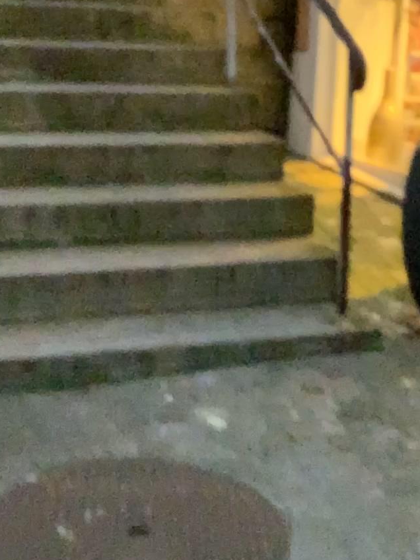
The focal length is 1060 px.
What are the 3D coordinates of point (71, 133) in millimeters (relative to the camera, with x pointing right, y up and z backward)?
(-549, 578, -4198)

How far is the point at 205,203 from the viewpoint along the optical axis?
4.13 metres

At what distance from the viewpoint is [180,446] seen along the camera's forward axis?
300cm

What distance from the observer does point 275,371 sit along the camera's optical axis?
3.48m

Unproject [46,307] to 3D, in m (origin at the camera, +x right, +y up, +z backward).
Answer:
(-0.54, -0.09, -3.59)

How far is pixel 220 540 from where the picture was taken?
2550mm

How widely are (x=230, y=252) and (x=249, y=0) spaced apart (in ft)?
4.42

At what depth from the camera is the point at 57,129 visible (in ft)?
13.8

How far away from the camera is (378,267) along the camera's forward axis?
445 centimetres

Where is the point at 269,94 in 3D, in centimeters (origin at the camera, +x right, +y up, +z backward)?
(26, 80, -456)

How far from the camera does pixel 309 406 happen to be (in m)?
3.25

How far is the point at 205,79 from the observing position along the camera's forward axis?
4670mm

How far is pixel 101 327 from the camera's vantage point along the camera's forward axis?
3.50 meters
